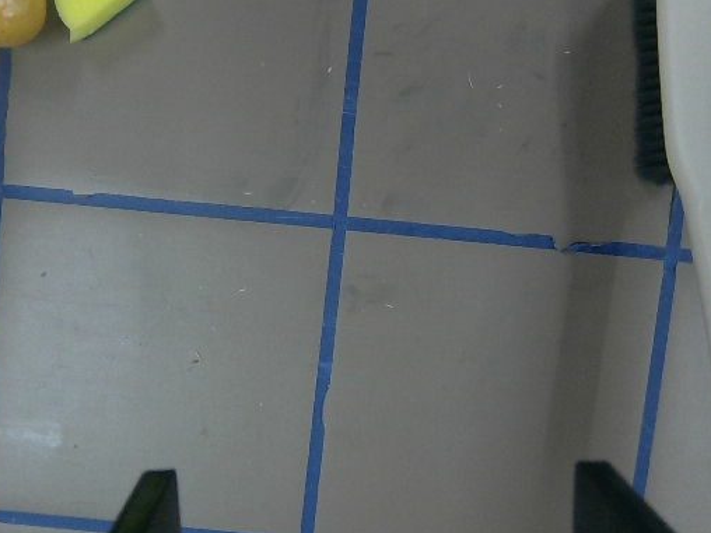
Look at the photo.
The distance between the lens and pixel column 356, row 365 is 47.1cm.
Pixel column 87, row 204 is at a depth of 45.0cm.
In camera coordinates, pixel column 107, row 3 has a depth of 41.5cm.
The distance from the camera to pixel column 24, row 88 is 44.2cm.
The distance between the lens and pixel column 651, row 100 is 46.1cm.
